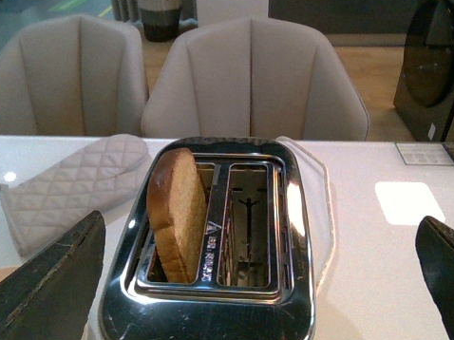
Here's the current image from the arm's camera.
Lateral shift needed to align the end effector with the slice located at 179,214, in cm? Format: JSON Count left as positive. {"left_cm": 4.9}
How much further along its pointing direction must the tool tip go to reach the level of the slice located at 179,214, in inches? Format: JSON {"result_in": 6.3}
